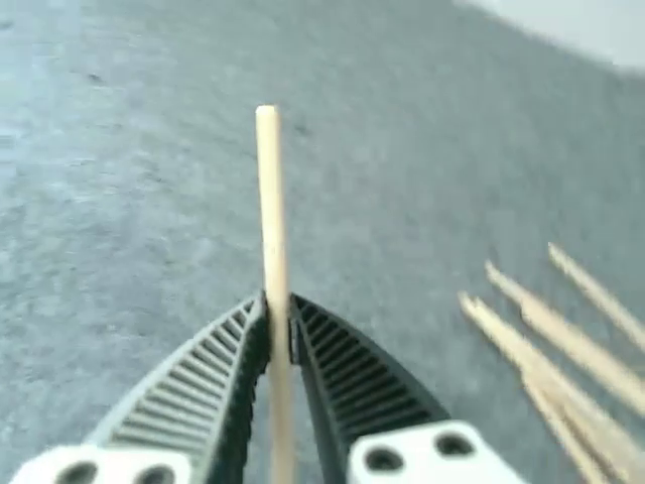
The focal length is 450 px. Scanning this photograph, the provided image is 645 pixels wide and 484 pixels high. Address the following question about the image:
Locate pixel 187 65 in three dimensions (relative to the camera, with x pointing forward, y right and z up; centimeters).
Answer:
(29.7, -8.7, 11.7)

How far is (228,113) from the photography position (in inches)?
10.97

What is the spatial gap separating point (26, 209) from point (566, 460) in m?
0.27

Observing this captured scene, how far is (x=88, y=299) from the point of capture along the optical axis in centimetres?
20.4

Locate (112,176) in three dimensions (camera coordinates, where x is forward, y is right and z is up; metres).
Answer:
(0.242, -0.111, 0.036)

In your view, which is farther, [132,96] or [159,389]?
[132,96]

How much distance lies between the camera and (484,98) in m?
0.31

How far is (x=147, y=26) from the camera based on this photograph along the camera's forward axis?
0.31 meters

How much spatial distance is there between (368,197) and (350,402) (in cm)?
17.5

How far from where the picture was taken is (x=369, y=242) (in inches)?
9.28

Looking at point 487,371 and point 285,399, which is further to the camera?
point 487,371

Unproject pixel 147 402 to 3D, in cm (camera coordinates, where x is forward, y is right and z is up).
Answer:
(8.7, -3.3, -3.0)

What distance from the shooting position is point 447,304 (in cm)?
22.0

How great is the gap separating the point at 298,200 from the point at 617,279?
6.73 inches

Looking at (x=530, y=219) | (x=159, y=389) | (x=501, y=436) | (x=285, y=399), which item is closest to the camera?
(x=159, y=389)

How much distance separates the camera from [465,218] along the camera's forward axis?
0.25 m

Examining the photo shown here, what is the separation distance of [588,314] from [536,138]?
0.388ft

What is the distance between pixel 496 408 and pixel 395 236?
0.307 feet

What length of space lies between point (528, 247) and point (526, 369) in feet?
0.22

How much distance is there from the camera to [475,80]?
0.32m

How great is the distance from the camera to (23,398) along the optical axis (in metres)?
0.18

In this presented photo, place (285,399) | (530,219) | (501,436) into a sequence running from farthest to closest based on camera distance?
(530,219), (501,436), (285,399)
